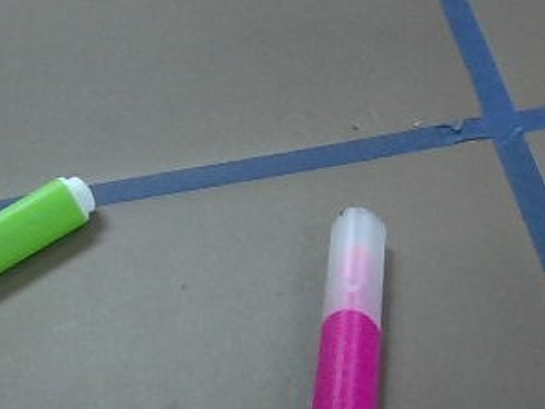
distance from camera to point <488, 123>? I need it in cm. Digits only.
27.5
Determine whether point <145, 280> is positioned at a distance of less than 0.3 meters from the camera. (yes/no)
yes
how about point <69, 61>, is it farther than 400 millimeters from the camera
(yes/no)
no
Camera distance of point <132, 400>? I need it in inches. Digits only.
8.8
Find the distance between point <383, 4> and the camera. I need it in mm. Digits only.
327
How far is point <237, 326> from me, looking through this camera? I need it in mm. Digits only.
234
